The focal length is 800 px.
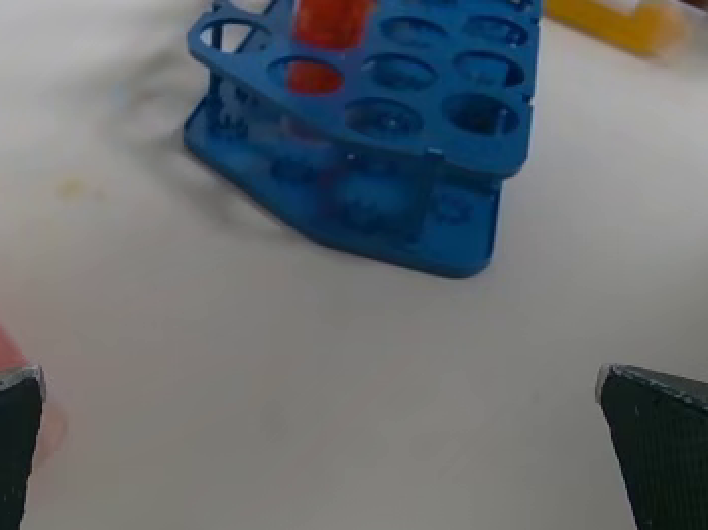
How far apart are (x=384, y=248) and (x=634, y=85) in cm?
20.9

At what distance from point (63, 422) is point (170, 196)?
11.2cm

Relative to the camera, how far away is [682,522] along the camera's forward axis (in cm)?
8.8

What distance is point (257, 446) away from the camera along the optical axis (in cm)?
20.7

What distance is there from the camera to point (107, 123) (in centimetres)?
31.5

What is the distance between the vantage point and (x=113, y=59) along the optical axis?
1.154 ft

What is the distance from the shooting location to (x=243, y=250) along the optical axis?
0.272 metres

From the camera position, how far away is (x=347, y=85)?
0.287m

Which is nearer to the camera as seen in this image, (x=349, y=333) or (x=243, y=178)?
(x=349, y=333)

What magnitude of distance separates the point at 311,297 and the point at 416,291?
1.43 inches

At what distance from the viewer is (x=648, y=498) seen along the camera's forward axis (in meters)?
0.095

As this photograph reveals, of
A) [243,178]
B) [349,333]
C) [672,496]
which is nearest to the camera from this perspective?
[672,496]

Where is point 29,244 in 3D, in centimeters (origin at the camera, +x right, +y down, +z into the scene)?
(-10.6, -0.7, 25.1)

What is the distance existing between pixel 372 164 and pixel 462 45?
0.060 metres

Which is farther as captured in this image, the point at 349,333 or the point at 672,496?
the point at 349,333

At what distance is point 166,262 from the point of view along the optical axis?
10.20 inches

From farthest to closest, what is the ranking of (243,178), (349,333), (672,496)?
1. (243,178)
2. (349,333)
3. (672,496)

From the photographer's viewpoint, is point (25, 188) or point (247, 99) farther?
point (247, 99)

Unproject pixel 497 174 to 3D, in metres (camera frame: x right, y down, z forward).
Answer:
(0.043, -0.028, 0.260)

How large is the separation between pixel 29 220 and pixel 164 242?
1.82 inches

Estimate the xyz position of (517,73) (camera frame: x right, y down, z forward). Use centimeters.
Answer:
(6.0, -7.2, 31.7)

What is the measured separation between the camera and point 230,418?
0.698ft

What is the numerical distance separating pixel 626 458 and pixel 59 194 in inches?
8.97
